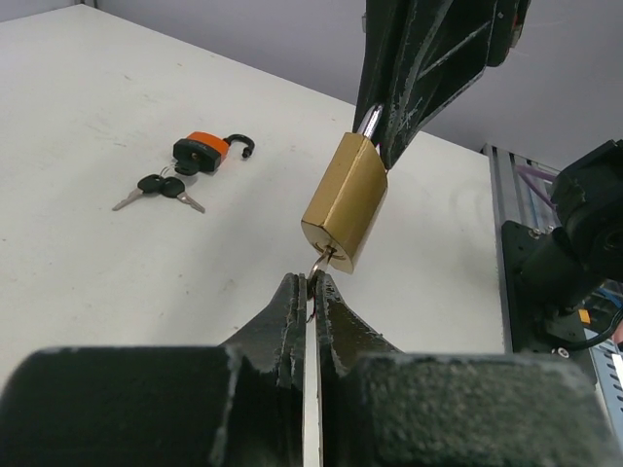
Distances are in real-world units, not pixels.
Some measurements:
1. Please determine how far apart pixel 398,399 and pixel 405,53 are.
Best guess: 14.2 cm.
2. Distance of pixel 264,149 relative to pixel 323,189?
Just about 33.1 cm.
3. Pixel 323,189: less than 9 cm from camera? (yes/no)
no
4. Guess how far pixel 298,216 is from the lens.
Roughly 38.1 cm.
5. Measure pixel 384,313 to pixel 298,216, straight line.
Best guess: 12.8 cm.
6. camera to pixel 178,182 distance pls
I'd say 36.3 cm.
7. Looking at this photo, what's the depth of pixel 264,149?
It's roughly 45.0 cm from the lens.
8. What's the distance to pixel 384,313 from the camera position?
It's roughly 32.3 cm from the lens.
